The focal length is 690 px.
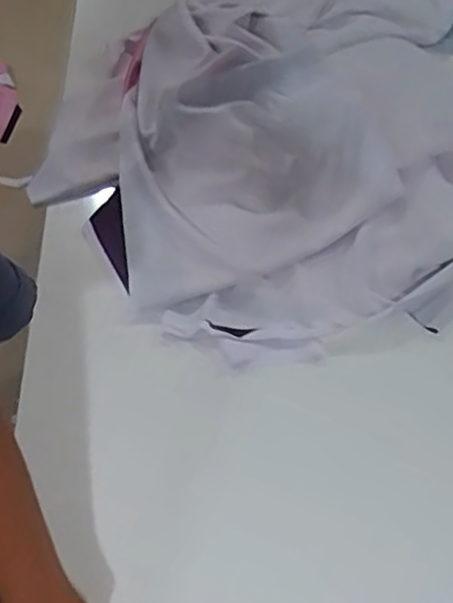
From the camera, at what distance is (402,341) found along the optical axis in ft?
2.231

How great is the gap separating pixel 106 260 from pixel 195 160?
0.479 ft

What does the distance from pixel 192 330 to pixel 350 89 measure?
12.87 inches

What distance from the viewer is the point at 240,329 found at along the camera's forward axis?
0.675 meters

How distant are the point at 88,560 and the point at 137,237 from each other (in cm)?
34.5

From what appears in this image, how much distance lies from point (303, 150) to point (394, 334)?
22.1 cm

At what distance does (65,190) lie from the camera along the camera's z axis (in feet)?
2.577

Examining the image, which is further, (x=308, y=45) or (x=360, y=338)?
(x=308, y=45)

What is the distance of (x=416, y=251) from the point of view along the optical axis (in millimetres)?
708

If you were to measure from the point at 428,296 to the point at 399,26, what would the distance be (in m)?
0.387

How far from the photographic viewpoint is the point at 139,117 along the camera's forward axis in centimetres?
81.3

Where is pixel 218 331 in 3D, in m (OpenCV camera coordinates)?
(-0.008, 0.029, 0.672)

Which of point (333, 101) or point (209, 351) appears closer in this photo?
point (209, 351)

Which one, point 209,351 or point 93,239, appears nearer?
point 209,351

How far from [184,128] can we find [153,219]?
0.364ft

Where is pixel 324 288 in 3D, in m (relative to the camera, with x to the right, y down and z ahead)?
(0.099, -0.013, 0.701)

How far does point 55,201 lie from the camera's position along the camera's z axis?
2.567 feet

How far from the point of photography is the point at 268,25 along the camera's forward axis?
0.786 meters

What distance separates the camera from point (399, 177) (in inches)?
29.04

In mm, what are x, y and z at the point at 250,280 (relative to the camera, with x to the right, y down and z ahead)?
(24, -21, 702)

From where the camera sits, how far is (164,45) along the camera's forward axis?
2.808ft
